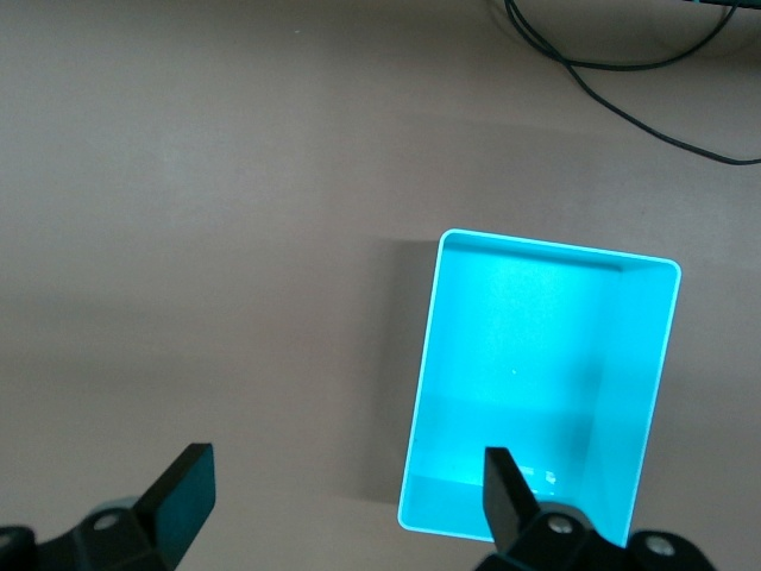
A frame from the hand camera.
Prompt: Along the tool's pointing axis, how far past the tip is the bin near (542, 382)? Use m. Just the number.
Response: 0.378

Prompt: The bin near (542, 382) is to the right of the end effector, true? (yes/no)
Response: yes

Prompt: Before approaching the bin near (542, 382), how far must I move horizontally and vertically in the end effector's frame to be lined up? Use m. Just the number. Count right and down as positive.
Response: (0.206, 0.099)

